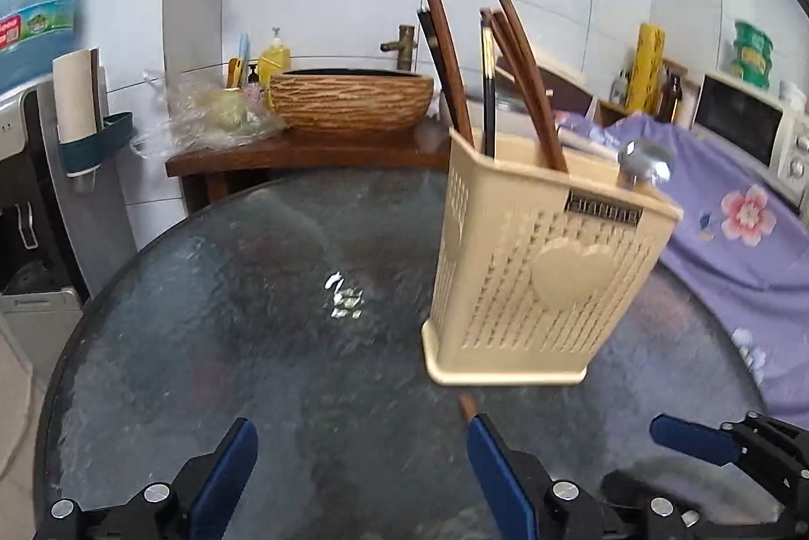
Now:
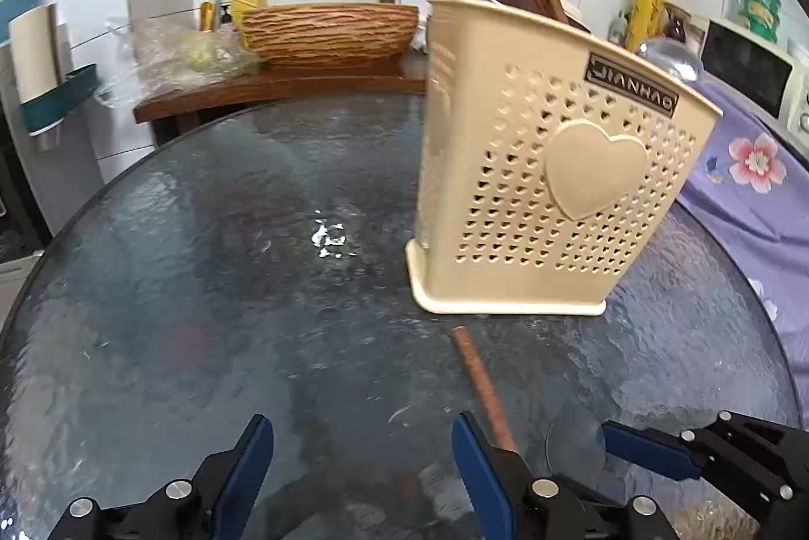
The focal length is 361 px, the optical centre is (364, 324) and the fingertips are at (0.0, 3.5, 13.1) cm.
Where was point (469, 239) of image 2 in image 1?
[472, 330]
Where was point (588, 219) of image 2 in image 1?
[566, 310]
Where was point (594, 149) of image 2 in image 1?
[571, 260]
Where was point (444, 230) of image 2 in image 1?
[453, 323]
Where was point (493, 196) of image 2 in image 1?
[492, 298]
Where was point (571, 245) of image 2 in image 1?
[552, 329]
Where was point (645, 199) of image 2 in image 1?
[613, 293]
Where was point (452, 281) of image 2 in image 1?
[458, 360]
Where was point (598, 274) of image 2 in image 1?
[577, 350]
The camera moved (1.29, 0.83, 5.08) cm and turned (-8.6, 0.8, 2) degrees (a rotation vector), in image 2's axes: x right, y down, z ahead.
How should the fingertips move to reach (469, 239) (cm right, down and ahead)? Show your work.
In image 1: (472, 330)
Lens distortion: too large to triangulate
Estimated depth ≈ 15.9 cm
Right of the camera ≈ 4.8 cm
Down from the camera ≈ -3.9 cm
Offset = (right, down, depth) − fingertips = (4.8, -3.9, 15.9) − (0.0, 3.5, 13.1) = (4.8, -7.4, 2.8) cm
Between the fingers? no
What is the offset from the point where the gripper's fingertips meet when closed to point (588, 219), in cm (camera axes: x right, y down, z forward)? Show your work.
In image 1: (566, 310)
Lens distortion: too large to triangulate
Estimated depth ≈ 14.4 cm
Right of the camera ≈ 10.8 cm
Down from the camera ≈ -5.1 cm
Offset = (right, down, depth) − fingertips = (10.8, -5.1, 14.4) − (0.0, 3.5, 13.1) = (10.8, -8.6, 1.3) cm
Between the fingers? no
